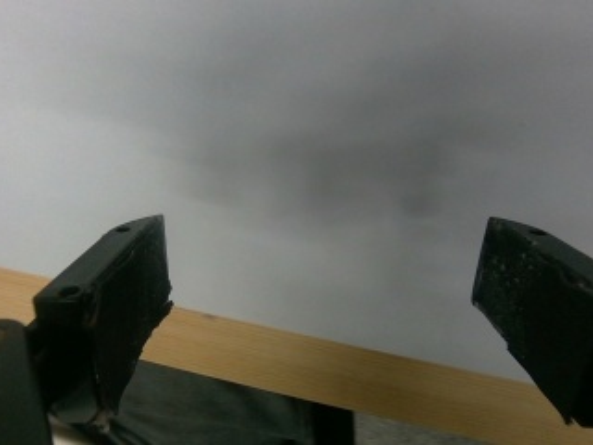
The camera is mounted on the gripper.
Seen from the camera, pixel (488,173) lies at a depth of 5 inches.
The estimated depth of pixel (527,410) from the camera is 7 inches.
Pixel (588,143) lies at a distance from pixel (488,173) of about 1 inch.
The z-distance from the camera to pixel (588,143) is 5 inches.
From the lens, pixel (202,141) is about 5 inches away.
In camera coordinates, pixel (191,171) has a depth of 5 inches.
Taking depth into account, pixel (527,410) and pixel (416,236) are 4 inches apart.
